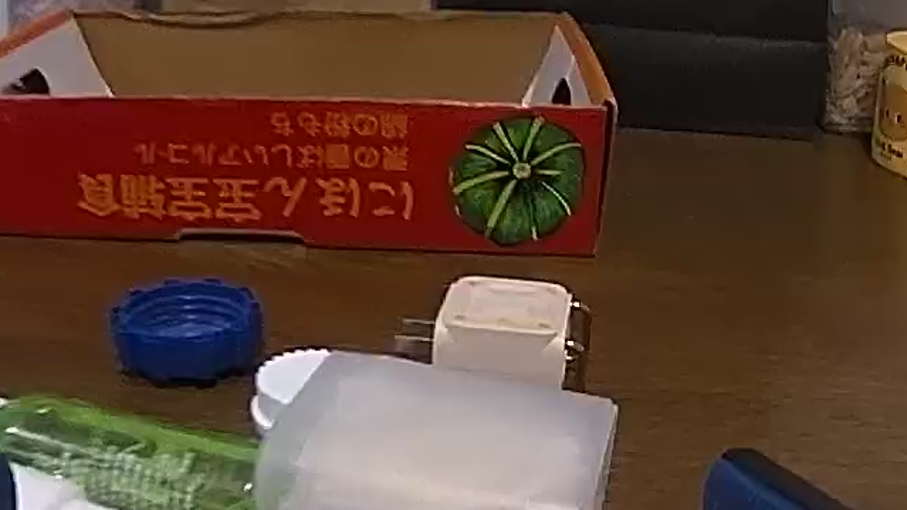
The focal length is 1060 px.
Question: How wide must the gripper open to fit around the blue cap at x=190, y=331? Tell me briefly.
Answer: I'd put it at 2.1 inches.

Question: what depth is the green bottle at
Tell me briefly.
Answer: That's 10.5 inches.

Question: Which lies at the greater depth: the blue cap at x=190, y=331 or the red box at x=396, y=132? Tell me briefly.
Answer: The red box is farther.

